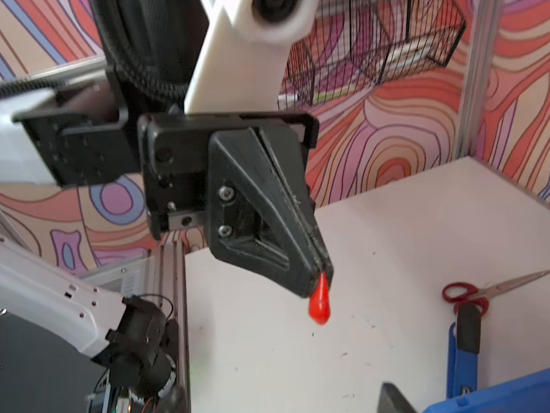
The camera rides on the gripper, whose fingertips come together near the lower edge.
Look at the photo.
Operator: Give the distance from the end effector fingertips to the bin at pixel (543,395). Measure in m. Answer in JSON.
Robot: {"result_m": 0.373}
